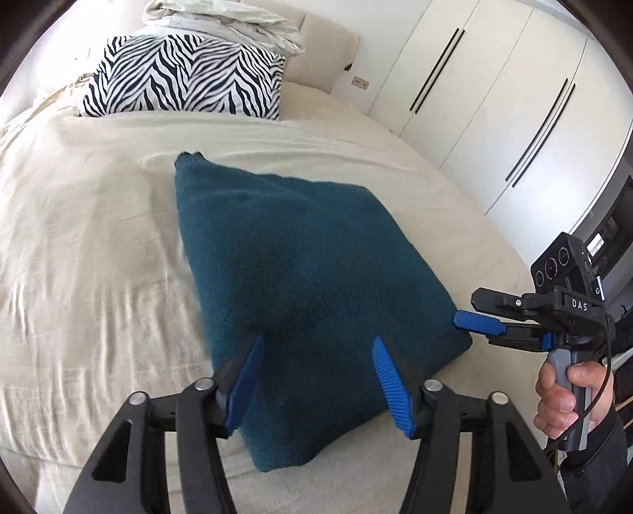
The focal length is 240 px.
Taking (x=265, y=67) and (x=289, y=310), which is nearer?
(x=289, y=310)

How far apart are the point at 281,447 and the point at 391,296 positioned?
0.468 ft

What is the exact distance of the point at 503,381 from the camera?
21.8cm

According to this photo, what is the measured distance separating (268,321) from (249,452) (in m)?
0.079

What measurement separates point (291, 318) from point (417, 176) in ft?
2.047

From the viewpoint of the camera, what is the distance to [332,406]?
12.2 cm

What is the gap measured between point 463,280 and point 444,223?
166 mm

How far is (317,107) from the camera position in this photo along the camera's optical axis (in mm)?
787

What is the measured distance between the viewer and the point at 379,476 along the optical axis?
0.114 meters

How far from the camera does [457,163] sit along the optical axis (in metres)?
1.397

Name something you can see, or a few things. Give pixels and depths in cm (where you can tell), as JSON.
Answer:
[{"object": "beige bed", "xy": [79, 237]}, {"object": "zebra-print pillow", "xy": [186, 75]}, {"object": "dark teal knitted garment", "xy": [309, 257], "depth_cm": 17.2}]

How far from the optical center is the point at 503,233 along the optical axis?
48.23 inches

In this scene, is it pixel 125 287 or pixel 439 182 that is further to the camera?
pixel 439 182

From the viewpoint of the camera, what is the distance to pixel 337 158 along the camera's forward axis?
1.422 ft

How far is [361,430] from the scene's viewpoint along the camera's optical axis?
0.135m

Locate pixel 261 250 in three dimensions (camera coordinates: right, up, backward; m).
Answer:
(-0.037, 0.015, -0.163)

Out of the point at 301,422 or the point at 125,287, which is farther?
the point at 125,287

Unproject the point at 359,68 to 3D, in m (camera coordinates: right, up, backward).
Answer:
(0.376, 1.764, -1.510)
